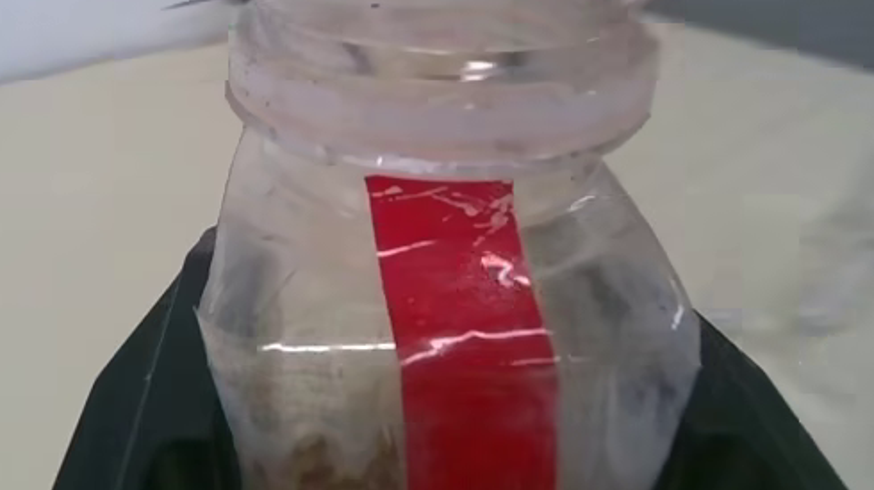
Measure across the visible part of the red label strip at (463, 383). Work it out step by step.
Real size ~ 1.3 cm
Opposite edges: (401, 391), (555, 373)
Size in pixels = sqrt((555 - 401)**2 + (391 - 373)**2) = 155 px
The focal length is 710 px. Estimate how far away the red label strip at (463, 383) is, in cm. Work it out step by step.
Depth = focal length * real size / size in pixels = 710 * 1.3 / 155 = 6.0 cm
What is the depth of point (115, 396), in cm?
6.4
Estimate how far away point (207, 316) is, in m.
0.068
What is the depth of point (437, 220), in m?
0.067
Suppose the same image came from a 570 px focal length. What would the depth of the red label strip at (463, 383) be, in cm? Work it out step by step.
Depth = focal length * real size / size in pixels = 570 * 1.3 / 155 = 4.8 cm
